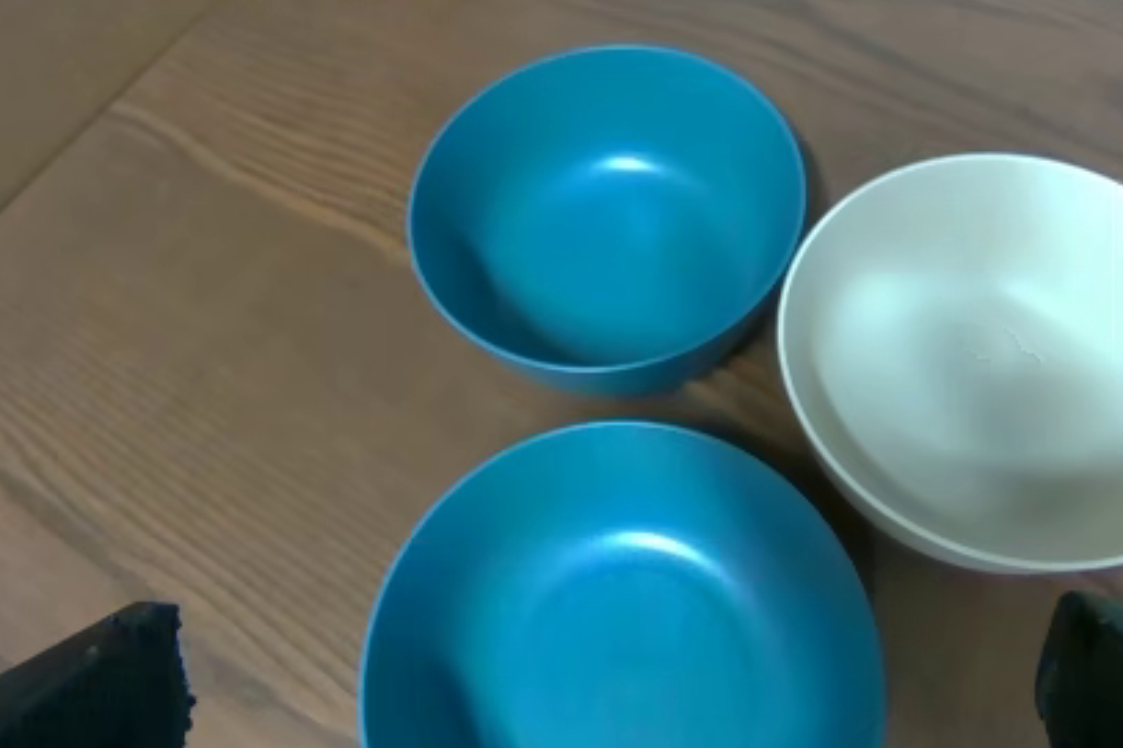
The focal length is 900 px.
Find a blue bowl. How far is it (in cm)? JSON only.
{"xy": [622, 661], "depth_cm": 34.1}
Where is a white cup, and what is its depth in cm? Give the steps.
Location: (1025, 343)
Edge pixels: (1026, 158), (1026, 569)
Apparent size = 569 - 158 = 411 px
Actual size ~ 16.1 cm
Distance from the camera = focal length * actual size / apparent size = 900 * 16.1 / 411 = 35.3 cm
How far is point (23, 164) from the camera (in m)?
0.508
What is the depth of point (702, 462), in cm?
32.6
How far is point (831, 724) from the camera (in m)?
0.295
